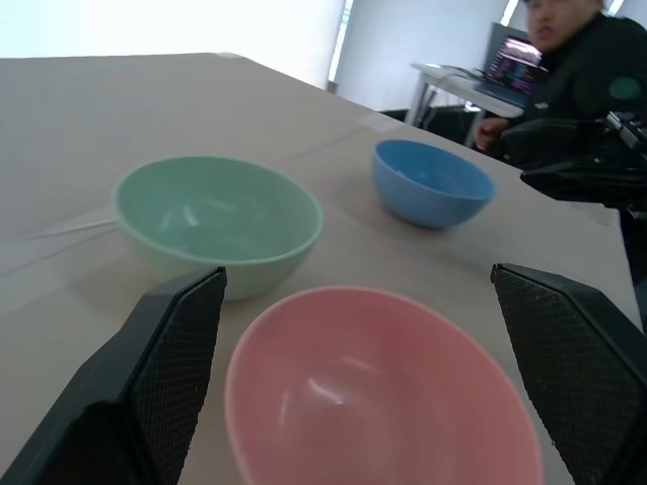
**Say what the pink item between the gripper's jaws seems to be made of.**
It seems to be made of smooth, slightly glossy plastic or ceramic.

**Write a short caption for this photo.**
A robot gripper's view of pink, green and blue bowls on a table, with a person in the background.

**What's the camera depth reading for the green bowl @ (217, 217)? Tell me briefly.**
Around 0.318 meters.

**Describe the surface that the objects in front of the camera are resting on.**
They are resting on a plain, pale beige tabletop.

